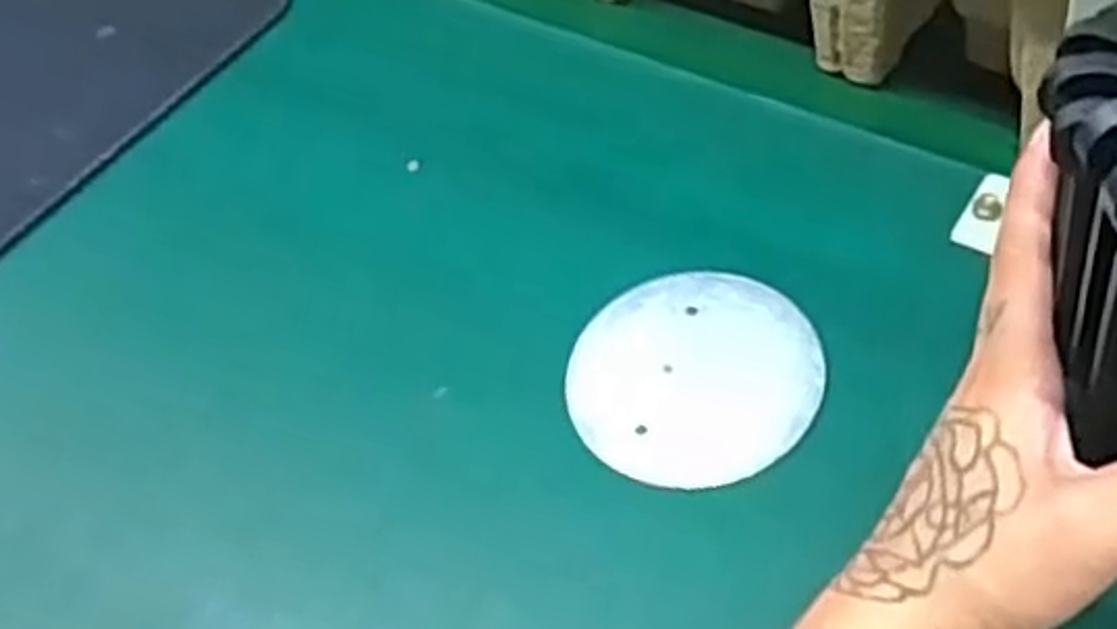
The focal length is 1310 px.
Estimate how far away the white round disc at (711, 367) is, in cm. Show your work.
Edge pixels: (563, 380), (827, 380)
True size ≈ 9.8 cm
Size in the image = 827 - 563 = 264 px
Depth = focal length × true size / size in the image = 1310 × 9.8 / 264 = 48.6 cm
